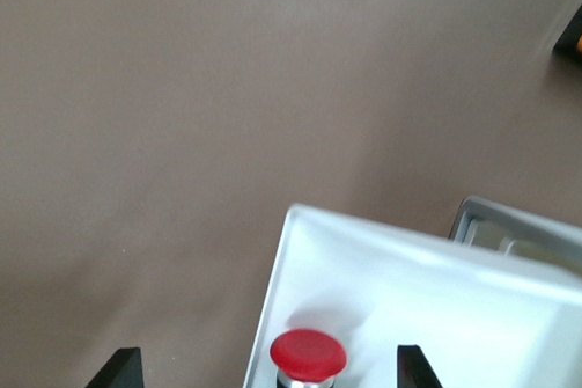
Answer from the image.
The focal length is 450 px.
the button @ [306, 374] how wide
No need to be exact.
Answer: I'd estimate 4 cm.
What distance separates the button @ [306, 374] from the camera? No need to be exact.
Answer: Approximately 21 cm.
